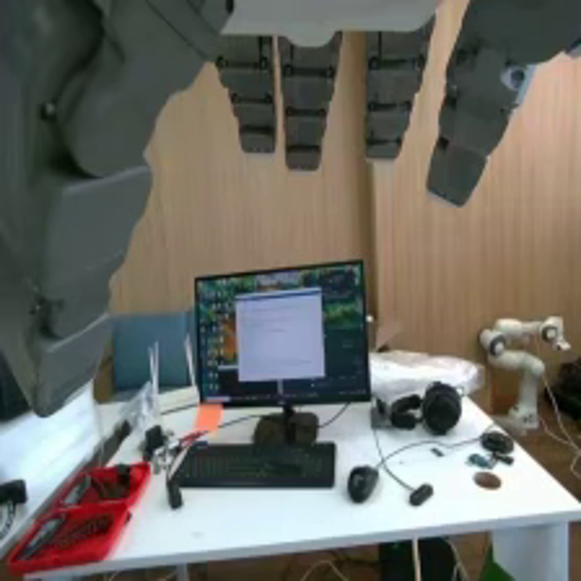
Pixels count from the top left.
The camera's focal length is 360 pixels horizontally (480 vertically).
What's the distance to pixel (512, 556) from the camera position in m? Leave out the unit.
Answer:
0.785
What's the distance to the white desk at (286, 522) from the camera position in m? Leave out the unit.
Answer:
0.793
What's the distance to the lit monitor at (281, 351) from the camera position in m? Leave out the unit.
Answer:
1.110
What's the distance to pixel (278, 452) from the camera position in m? Leave out the unit.
Answer:
1.014
What's the distance to pixel (418, 284) from the camera position in m? Leave out the unit.
Answer:
2.633
